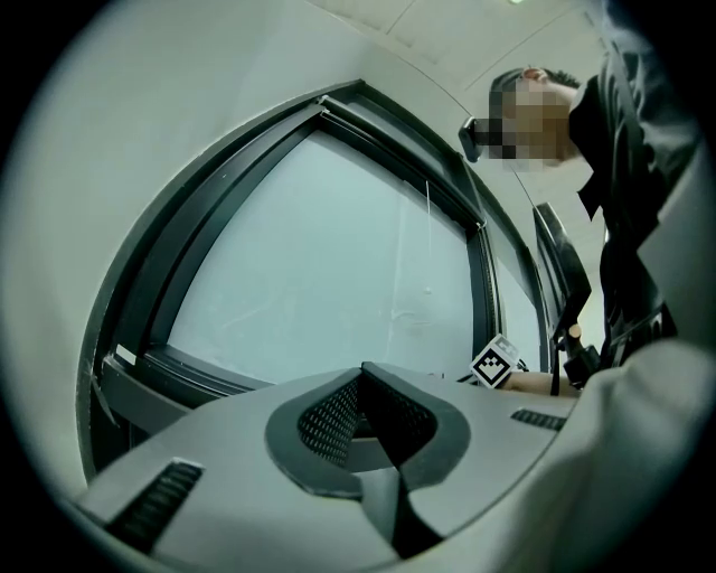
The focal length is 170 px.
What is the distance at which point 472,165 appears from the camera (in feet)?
3.27

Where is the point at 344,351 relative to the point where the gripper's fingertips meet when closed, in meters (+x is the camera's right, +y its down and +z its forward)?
(-0.037, 0.074, 0.202)

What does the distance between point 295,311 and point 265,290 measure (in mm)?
65

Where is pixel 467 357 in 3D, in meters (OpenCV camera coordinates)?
(0.366, 0.243, 0.491)

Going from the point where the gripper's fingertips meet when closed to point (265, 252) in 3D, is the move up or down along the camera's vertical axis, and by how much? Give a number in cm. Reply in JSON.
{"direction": "up", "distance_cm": 11.7}

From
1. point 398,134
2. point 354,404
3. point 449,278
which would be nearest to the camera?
point 354,404

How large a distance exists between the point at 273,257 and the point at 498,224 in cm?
172.3

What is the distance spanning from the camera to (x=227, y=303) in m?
0.24

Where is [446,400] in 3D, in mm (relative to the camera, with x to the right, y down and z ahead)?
(39, 51, 62)

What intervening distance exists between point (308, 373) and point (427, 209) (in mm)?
663

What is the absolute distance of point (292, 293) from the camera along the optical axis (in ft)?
0.97

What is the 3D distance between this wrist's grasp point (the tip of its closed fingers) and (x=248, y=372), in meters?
0.23

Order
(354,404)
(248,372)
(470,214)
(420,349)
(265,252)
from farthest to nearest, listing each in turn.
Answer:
(470,214)
(420,349)
(265,252)
(248,372)
(354,404)

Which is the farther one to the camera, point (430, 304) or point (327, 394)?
point (430, 304)

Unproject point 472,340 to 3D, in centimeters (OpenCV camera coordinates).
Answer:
(41.1, 19.9, 52.9)

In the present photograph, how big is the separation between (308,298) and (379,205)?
348 mm

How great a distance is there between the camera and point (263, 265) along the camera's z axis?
282mm

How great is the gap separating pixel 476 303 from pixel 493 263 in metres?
0.20

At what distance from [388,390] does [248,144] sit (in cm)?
45.3

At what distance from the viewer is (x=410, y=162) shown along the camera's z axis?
506mm

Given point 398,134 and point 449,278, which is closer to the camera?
point 449,278

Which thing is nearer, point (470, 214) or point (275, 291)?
point (275, 291)

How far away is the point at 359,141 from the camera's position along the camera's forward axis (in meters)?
0.47

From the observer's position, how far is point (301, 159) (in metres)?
0.38

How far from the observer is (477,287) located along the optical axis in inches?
23.30

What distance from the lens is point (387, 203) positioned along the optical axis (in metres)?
0.49

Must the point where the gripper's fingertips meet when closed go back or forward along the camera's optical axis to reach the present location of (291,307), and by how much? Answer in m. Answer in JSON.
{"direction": "forward", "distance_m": 0.179}
